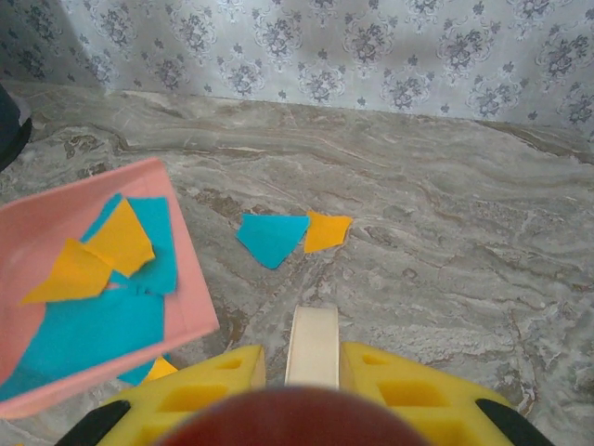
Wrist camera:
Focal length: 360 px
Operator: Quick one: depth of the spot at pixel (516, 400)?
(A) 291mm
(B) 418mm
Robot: (A) 291mm
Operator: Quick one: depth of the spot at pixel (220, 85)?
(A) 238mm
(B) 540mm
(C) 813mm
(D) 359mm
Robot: (B) 540mm
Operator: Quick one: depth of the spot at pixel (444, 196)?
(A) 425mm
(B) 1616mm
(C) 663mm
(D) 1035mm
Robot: (A) 425mm
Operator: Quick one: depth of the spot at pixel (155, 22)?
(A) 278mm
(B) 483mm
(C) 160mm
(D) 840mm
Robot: (B) 483mm
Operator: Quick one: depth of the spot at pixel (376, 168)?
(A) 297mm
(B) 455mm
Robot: (B) 455mm
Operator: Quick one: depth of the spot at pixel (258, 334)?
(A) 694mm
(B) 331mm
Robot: (B) 331mm
